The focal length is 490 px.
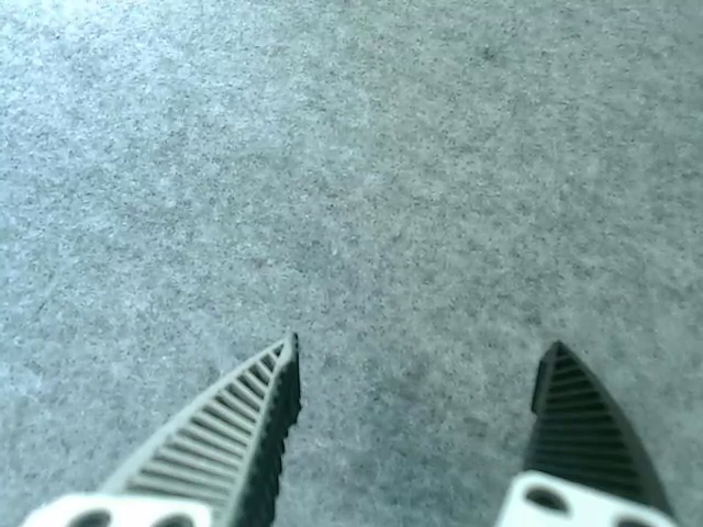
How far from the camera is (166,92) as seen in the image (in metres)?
0.238

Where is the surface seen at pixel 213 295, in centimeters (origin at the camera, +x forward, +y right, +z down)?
(19.4, -5.3, 1.2)

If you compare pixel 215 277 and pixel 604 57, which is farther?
pixel 604 57

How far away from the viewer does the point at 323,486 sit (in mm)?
165

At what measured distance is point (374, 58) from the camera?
247 millimetres

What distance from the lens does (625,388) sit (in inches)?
7.02

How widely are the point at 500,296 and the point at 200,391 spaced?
118 mm

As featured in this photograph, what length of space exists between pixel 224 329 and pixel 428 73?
0.156 m

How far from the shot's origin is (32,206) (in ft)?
0.694

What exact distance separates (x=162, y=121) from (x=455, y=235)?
0.144 m

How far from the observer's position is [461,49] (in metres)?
0.249

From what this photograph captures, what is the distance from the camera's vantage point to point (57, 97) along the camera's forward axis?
0.778ft

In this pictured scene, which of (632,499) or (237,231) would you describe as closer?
(632,499)

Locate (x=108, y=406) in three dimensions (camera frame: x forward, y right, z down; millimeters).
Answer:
(177, -86, 50)

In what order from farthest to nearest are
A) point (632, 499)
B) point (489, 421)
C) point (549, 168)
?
point (549, 168), point (489, 421), point (632, 499)

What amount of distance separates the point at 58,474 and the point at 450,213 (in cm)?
17.4

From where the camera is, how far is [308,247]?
20.3 centimetres

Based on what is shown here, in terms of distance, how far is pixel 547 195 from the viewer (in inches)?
8.37

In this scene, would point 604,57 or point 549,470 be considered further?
point 604,57

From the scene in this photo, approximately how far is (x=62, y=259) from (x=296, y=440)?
0.393 ft

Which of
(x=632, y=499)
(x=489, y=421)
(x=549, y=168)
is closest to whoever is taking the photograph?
(x=632, y=499)

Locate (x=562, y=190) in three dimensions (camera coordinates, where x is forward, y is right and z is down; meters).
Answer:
(0.214, 0.091, -0.032)

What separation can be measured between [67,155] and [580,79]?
241 mm
